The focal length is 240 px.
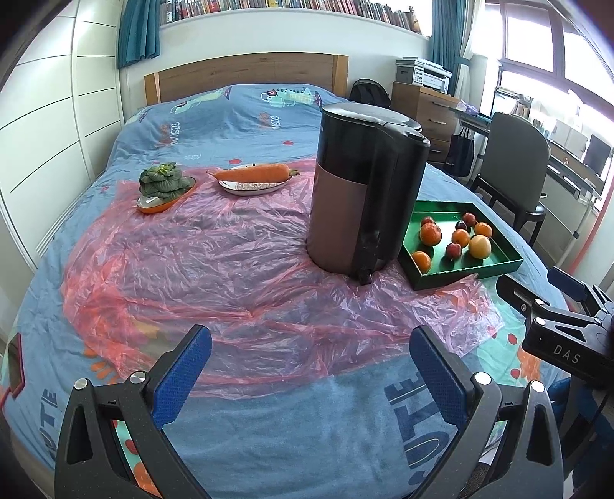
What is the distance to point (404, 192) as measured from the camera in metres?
0.201

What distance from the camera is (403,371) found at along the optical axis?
24.2 cm

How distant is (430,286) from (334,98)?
1.459 m

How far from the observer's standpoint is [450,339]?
0.259m

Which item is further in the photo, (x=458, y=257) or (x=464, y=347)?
(x=458, y=257)

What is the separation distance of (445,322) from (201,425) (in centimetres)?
32.6

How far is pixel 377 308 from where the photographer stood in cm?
29.7

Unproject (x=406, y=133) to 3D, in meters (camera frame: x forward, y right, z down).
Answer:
(0.177, 0.088, -0.113)

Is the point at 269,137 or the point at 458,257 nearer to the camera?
the point at 458,257

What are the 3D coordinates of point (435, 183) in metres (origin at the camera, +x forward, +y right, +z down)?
(0.624, 0.392, -0.232)

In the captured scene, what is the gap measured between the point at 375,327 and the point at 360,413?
108mm

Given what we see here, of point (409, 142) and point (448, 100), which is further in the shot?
point (448, 100)

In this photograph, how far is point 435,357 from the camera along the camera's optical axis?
0.082m

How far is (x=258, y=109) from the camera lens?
1.039m

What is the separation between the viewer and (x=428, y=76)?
1.285 meters

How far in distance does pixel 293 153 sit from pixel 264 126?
0.448m

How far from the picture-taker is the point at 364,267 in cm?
33.9
